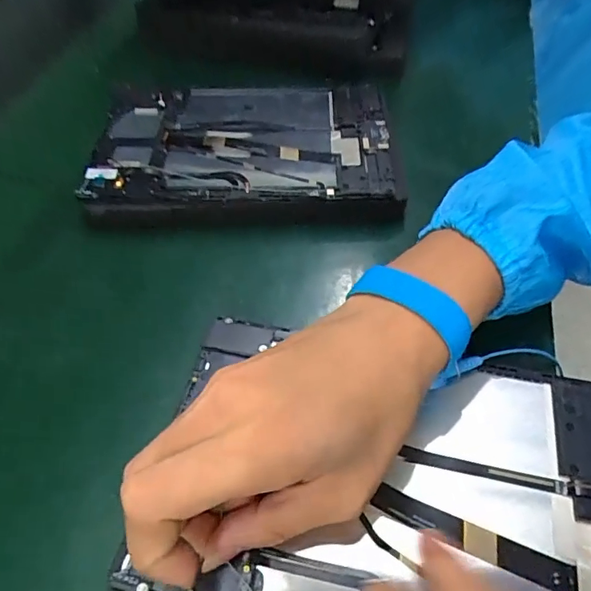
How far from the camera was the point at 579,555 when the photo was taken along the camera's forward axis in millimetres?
223

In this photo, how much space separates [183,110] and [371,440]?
344 millimetres

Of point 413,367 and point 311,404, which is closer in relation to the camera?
point 311,404

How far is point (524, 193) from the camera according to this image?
0.266m

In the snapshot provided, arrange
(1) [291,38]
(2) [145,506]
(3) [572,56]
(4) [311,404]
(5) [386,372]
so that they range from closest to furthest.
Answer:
(2) [145,506], (4) [311,404], (5) [386,372], (1) [291,38], (3) [572,56]

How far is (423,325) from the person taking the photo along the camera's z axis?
0.226 m

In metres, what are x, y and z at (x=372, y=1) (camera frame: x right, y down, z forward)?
(0.079, -0.301, 0.501)

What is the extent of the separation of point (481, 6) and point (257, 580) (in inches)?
28.87

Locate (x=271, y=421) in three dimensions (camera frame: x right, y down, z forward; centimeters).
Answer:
(-0.9, 4.7, 18.2)

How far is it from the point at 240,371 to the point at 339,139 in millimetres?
267

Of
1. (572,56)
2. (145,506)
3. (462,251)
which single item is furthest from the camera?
(572,56)

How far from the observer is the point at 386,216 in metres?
0.373

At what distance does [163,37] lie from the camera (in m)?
0.563

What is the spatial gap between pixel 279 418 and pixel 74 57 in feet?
2.069

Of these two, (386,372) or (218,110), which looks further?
(218,110)

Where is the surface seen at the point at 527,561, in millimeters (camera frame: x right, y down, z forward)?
(105, 121, 223)

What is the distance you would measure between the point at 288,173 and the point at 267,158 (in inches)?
0.95

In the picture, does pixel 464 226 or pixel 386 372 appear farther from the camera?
pixel 464 226

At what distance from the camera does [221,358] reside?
28.7 centimetres

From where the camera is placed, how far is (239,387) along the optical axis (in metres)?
0.194

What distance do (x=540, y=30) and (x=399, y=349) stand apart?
0.692 meters

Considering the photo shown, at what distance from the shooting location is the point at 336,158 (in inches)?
15.32

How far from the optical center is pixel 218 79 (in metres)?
0.616
